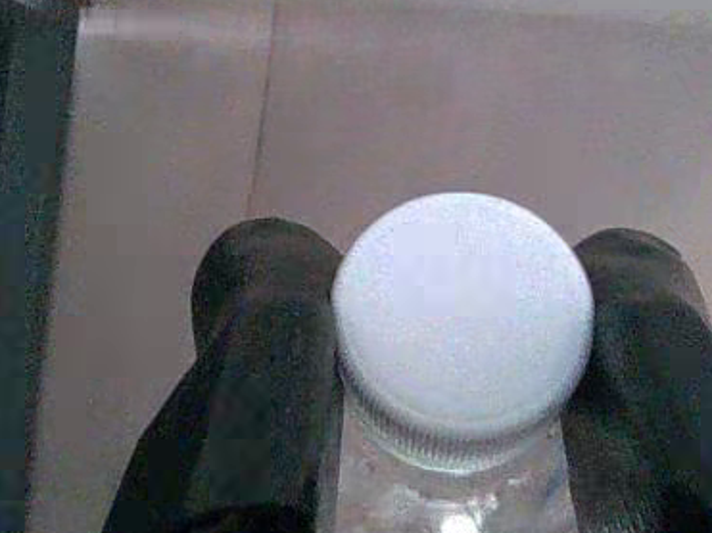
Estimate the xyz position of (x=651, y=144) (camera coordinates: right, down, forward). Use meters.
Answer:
(0.241, -0.099, 0.620)

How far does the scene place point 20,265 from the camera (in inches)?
30.03

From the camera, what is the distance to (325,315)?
0.078 m

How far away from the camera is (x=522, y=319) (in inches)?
3.13

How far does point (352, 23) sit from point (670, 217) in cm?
31.8

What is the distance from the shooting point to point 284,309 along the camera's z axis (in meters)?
0.076

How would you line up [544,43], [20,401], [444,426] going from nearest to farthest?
[444,426], [544,43], [20,401]

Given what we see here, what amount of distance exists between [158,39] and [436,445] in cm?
71.2

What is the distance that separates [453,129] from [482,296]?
59.8cm

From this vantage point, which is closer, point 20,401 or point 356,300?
point 356,300

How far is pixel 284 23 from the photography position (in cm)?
69.6

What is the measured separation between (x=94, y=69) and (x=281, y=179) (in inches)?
8.37

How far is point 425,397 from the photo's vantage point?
0.078 metres

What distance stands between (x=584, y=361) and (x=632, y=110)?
0.596m

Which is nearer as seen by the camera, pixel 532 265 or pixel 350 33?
pixel 532 265

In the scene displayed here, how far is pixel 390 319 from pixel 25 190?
74.6 cm

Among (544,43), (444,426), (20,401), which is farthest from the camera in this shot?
(20,401)

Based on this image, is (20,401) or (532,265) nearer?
(532,265)

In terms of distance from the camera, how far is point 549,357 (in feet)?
0.257

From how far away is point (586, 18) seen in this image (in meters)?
0.628

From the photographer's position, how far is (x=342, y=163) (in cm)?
69.0

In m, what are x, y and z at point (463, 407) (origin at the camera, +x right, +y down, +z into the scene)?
(0.011, 0.014, 0.077)

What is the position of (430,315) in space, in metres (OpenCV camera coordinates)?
(0.008, 0.005, 0.080)
